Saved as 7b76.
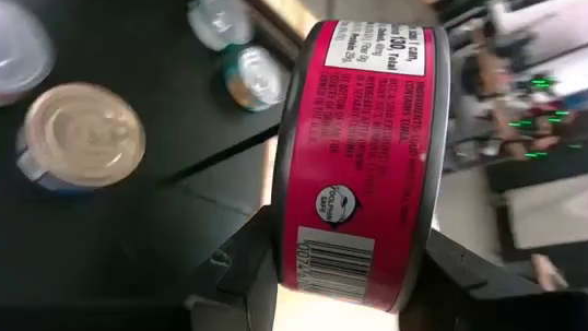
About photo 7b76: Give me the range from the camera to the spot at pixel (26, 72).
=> 275 millimetres
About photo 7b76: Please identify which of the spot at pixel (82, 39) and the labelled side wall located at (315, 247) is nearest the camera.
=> the labelled side wall located at (315, 247)
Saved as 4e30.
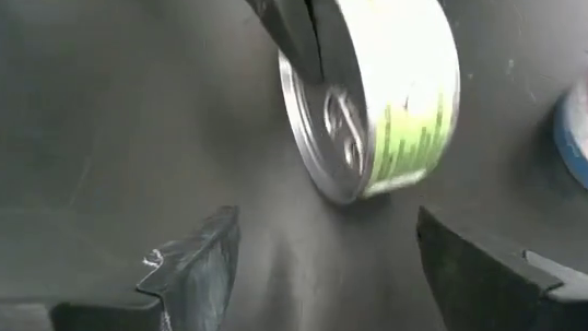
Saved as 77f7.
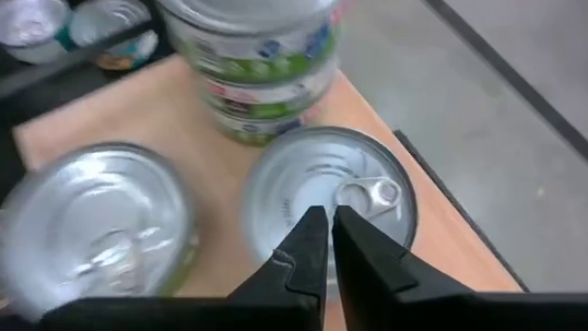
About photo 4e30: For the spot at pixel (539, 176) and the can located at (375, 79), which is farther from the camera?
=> the spot at pixel (539, 176)
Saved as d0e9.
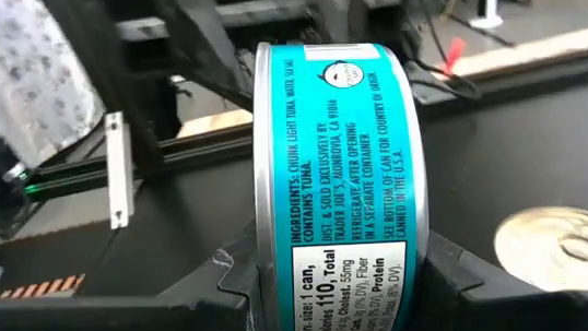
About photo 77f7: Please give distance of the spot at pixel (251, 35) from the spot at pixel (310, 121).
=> 76 millimetres
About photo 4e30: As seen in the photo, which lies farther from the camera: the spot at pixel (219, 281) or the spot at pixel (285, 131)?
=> the spot at pixel (285, 131)
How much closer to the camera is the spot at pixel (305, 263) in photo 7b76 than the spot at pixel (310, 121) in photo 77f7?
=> 117 millimetres
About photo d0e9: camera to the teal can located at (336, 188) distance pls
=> 68 millimetres
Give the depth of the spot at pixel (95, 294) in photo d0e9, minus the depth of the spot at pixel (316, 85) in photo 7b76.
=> 270 millimetres
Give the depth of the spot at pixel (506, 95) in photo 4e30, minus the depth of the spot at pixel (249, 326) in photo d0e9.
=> 117 millimetres
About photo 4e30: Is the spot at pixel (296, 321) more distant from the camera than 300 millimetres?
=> no
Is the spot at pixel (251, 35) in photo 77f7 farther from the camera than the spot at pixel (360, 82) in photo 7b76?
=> yes
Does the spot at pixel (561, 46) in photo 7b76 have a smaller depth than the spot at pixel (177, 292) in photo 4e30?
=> no
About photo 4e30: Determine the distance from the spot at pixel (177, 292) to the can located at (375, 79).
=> 73 millimetres
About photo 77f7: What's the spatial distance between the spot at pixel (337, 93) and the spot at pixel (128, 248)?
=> 149 millimetres
